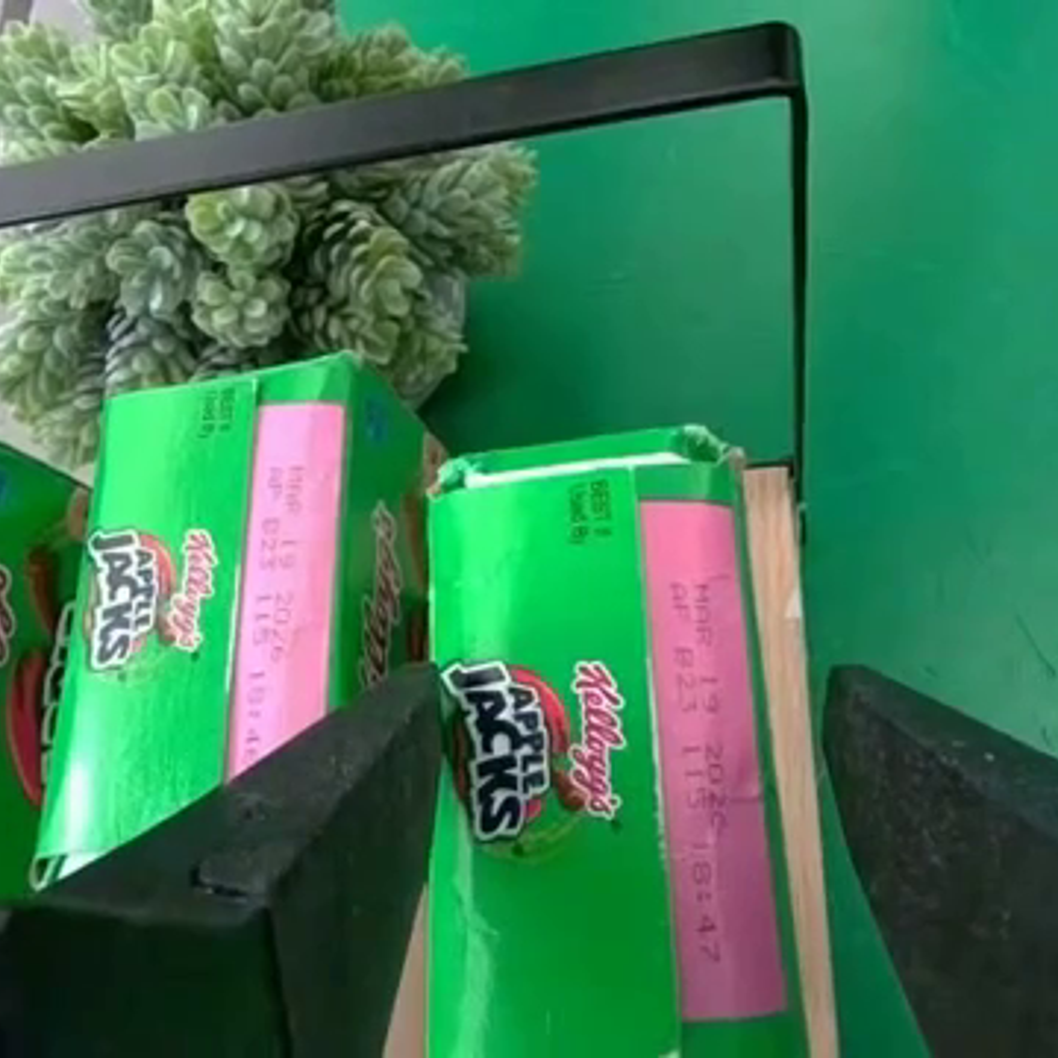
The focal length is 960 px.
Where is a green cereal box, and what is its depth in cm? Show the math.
Pixel: (609, 886)
Endpoints: (451, 743), (768, 743)
Size in the image = 768 − 451 = 317 px
Actual size ≈ 3.4 cm
Distance from the camera = focal length × actual size ÷ size in the image = 960 × 3.4 ÷ 317 = 10.3 cm
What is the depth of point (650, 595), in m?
0.103
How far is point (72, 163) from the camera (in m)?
0.139
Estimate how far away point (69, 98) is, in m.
0.214
